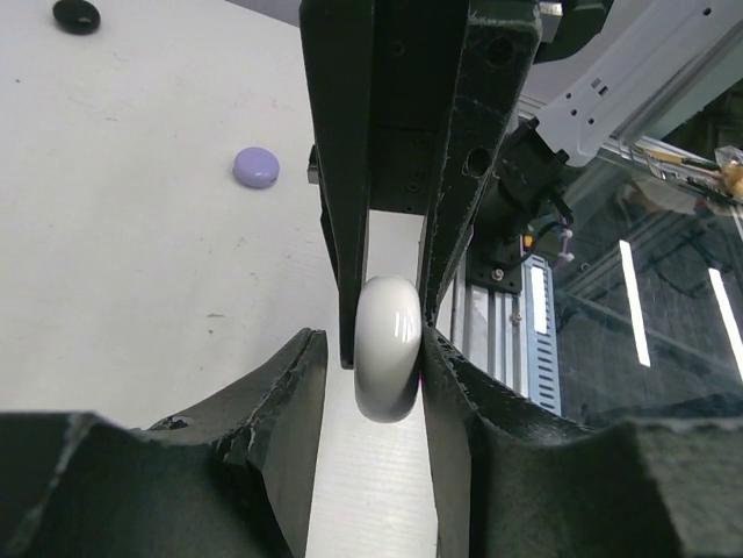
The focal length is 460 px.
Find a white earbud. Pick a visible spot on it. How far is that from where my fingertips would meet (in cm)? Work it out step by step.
Where the fingertips would meet: pixel (372, 339), depth ≈ 14.9 cm
White earbud: pixel (388, 313), depth ≈ 13.4 cm
Ahead = object depth - fingertip depth = 13.4 - 14.9 = -1.5 cm
Right of the fingertips ≈ 0.5 cm
Down from the fingertips ≈ -0.9 cm
Total distance = √(ahead² + right² + down²) = √((-1.5)² + 0.5² + (-0.9)²) = 1.8 cm
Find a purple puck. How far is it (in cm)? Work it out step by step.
Location: (257, 165)
Opposite edges: (233, 167), (279, 167)
Apparent size = 279 - 233 = 46 px
Physical size ≈ 4.9 cm
Distance from the camera = focal length × physical size / apparent size = 460 × 4.9 / 46 = 49.0 cm
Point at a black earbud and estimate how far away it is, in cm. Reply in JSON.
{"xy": [76, 16], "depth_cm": 53.5}
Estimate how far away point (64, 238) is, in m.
0.415
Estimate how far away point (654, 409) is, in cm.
51.6
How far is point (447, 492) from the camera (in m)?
0.094
